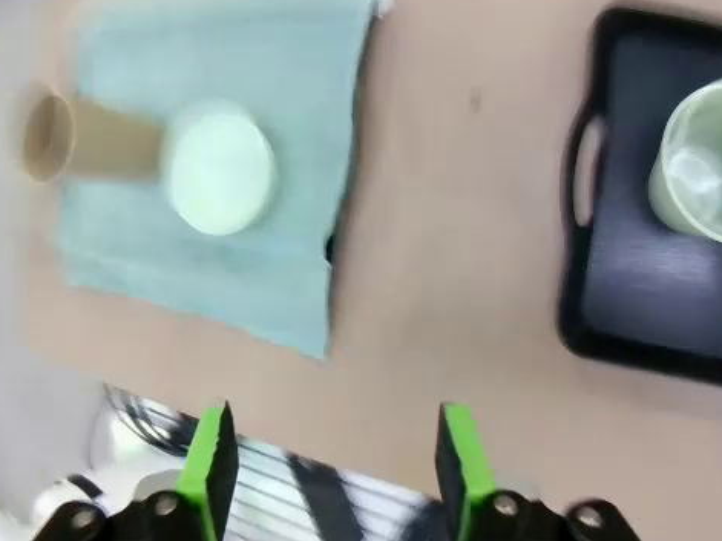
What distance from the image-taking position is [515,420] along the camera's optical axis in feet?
1.511

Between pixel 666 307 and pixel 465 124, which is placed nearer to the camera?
pixel 666 307

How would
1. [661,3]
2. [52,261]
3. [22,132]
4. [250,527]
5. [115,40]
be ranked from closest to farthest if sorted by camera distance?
1. [661,3]
2. [22,132]
3. [115,40]
4. [52,261]
5. [250,527]

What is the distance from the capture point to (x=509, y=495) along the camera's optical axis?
106 millimetres

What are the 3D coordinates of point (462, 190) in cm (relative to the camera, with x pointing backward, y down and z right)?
(-46.9, -6.8, 8.7)

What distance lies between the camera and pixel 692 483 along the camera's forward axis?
0.398 meters

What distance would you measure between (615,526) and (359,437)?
0.440 meters

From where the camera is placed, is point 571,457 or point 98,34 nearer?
point 571,457

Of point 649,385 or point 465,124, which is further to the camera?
point 465,124

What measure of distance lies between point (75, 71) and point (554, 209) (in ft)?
1.919

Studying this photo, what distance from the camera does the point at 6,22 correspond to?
2.032m

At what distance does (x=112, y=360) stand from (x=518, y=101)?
1.807 feet

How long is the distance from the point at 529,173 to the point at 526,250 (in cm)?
6.4

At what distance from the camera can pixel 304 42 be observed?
501mm

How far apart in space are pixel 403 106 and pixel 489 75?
0.081 metres

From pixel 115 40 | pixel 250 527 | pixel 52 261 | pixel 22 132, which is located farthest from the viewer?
pixel 250 527

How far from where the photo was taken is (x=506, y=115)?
44.9 cm

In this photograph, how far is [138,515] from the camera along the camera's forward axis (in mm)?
98

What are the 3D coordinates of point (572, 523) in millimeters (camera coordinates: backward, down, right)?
(-98, 50, 43)

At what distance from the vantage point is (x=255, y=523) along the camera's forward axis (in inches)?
29.39

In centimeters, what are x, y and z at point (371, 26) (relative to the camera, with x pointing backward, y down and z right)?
(-48.7, -22.8, 1.2)

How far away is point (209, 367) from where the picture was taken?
1.917ft

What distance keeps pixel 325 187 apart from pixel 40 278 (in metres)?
0.462
